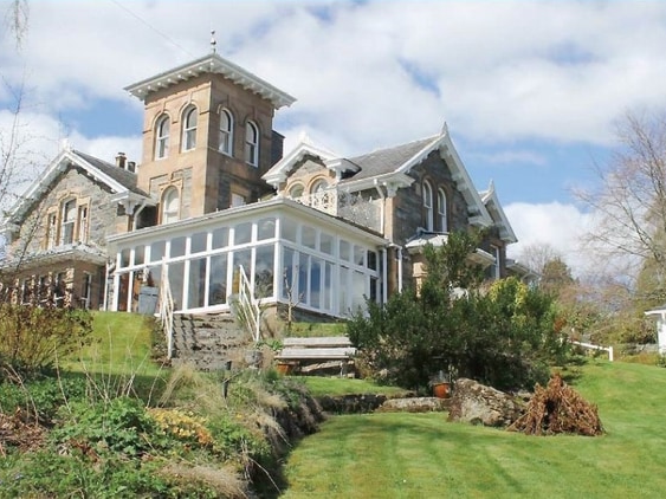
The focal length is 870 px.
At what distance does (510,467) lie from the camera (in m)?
9.46

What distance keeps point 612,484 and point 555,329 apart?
13.7 m

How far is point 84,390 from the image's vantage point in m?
9.06

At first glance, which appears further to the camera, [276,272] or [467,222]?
[467,222]

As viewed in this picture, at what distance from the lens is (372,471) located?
358 inches

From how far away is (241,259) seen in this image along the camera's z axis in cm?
2589

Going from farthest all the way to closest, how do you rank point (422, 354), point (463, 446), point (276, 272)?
point (276, 272) > point (422, 354) > point (463, 446)

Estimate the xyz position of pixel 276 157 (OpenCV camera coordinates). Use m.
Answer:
(-2.25, -3.64, 34.66)

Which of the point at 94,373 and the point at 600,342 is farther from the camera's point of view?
the point at 600,342

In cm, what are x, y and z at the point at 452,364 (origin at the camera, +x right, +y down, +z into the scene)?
(234, 226, 1696)

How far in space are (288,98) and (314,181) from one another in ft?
15.9

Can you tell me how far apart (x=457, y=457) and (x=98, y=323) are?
13.9 metres

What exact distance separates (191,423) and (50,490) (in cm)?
220

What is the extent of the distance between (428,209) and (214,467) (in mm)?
24397

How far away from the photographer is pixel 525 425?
11974 mm

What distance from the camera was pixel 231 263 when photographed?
25856mm

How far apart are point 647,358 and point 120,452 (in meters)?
24.2

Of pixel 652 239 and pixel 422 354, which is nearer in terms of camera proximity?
pixel 422 354

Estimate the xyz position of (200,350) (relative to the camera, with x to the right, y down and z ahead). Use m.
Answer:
(-2.99, 2.29, 19.80)

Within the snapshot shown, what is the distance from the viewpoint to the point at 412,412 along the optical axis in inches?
567

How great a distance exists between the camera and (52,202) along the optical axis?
34.4 meters

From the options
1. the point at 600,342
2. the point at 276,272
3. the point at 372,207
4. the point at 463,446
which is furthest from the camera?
the point at 600,342

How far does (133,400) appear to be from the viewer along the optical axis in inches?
315
